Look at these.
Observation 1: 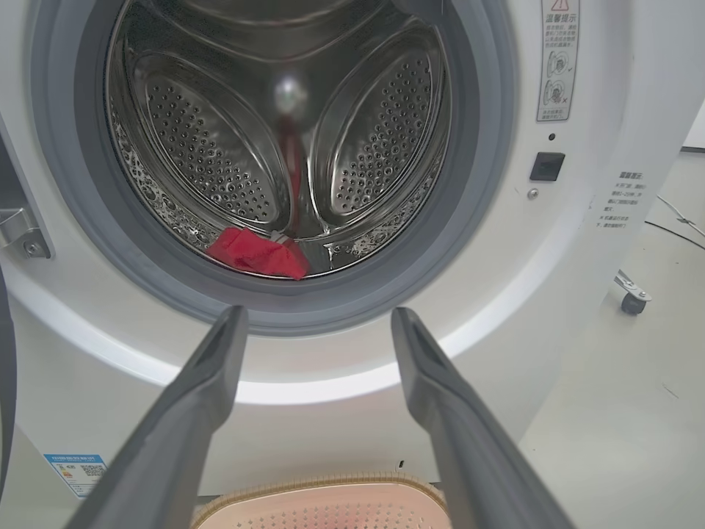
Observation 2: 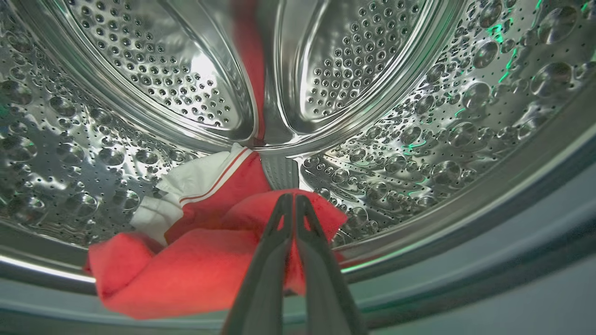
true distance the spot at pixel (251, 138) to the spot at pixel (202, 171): 94 mm
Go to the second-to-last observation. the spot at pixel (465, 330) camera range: 344 mm
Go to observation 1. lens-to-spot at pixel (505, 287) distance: 326 mm
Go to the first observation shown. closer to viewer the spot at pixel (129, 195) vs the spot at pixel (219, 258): the spot at pixel (129, 195)
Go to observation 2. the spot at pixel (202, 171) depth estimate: 287 mm
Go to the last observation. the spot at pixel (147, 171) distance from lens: 274 mm
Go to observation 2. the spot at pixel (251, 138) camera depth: 353 mm
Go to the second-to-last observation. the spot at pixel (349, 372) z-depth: 365 mm
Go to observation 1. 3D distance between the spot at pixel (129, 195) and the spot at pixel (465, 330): 318 mm
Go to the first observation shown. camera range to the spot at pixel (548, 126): 259 mm
